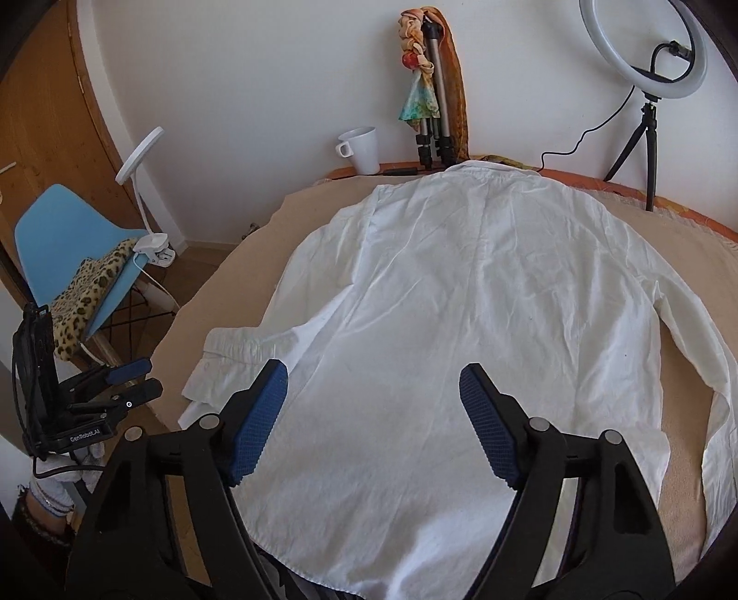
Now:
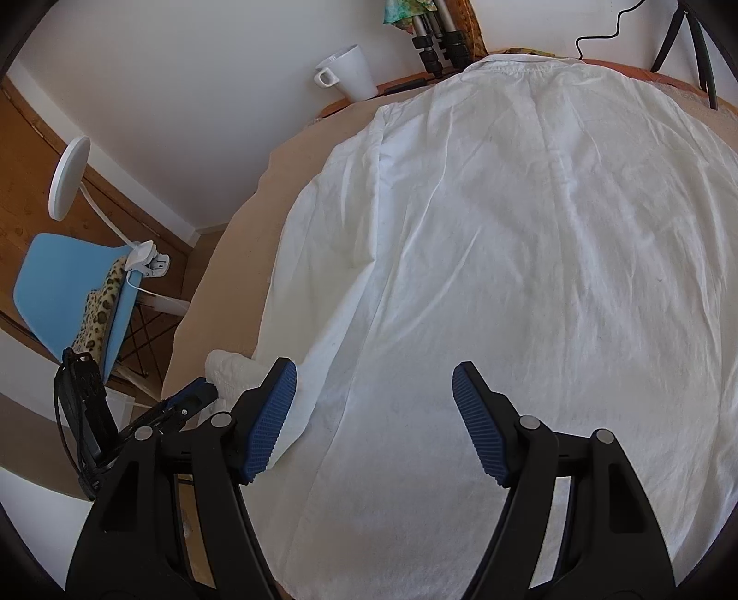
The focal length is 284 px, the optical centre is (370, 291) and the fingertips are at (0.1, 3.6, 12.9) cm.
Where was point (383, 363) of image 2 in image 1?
[346, 342]
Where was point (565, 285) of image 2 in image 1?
[463, 315]
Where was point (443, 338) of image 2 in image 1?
[383, 333]
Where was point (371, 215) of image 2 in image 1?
[356, 259]
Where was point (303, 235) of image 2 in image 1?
[306, 263]
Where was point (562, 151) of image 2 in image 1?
[489, 240]
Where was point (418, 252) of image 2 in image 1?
[379, 287]
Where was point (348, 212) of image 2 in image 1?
[341, 254]
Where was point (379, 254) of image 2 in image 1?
[356, 283]
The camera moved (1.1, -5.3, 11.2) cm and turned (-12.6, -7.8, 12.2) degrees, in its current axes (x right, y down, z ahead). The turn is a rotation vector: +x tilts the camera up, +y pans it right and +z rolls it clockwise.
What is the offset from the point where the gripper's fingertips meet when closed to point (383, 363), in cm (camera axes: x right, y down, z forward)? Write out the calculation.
In image 1: (346, 342)
Lens distortion: small
Corrected for the turn = (346, 342) rotated by (12.6, 7.8, -12.2) degrees = (389, 279)
Disparity in y = 279 - 363 = -84 px
Pixels from centre = 279 - 291 = -12 px
Depth = (focal length * move down - pixels from centre * move ahead) / disparity = (284 * (-5.3) - (-12) * 11.2) / (-84) = (-1505.2 - (-134.4)) / (-84) = -1370.8 / (-84) = 16.3 cm
Right of the camera = (x - centre x) * depth / focal length = (383 - 370) * 16.3 / 284 = 0.7 cm
Down from the camera = (y - centre y) * depth / focal length = (363 - 291) * 16.3 / 284 = 4.1 cm
Offset = (right, down, depth) - fingertips = (0.7, 4.1, 16.3) - (0.1, 3.6, 12.9) = (0.6, 0.5, 3.4) cm
Between the fingers? no
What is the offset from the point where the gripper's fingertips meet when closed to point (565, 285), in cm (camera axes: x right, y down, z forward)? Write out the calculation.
In image 1: (463, 315)
Lens distortion: too large to triangulate
Depth by eye ≈ 13.2 cm
Right of the camera ≈ 11.0 cm
Down from the camera ≈ -0.3 cm
Offset = (right, down, depth) - fingertips = (11.0, -0.3, 13.2) - (0.1, 3.6, 12.9) = (10.9, -3.9, 0.3) cm
Between the fingers? no
